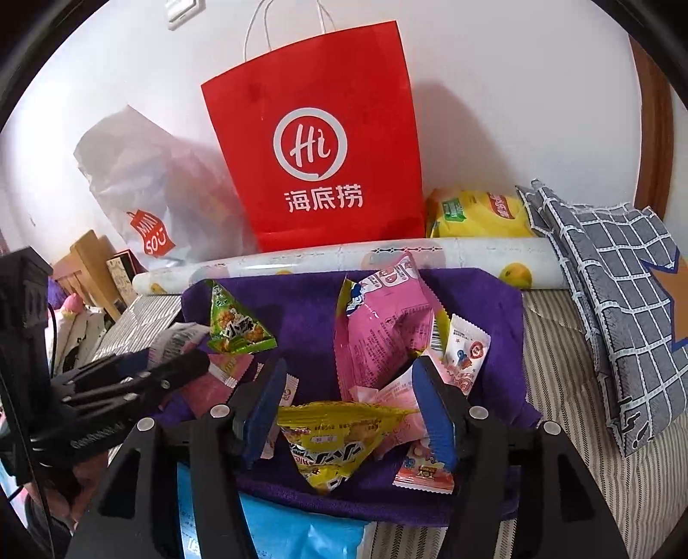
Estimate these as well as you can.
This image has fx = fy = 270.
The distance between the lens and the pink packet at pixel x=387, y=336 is 6.7 in.
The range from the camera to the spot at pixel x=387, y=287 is 7.3 in.
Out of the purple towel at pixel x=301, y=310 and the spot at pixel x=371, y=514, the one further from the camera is the purple towel at pixel x=301, y=310.
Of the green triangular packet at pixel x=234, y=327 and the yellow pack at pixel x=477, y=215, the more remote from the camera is the yellow pack.
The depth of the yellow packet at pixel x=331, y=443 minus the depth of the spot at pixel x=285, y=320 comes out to -5.9 in.
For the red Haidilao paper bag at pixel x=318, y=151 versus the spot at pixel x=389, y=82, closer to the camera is the spot at pixel x=389, y=82.
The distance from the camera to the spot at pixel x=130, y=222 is 12.1 in.
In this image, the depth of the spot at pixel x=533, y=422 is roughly 4.5 in.
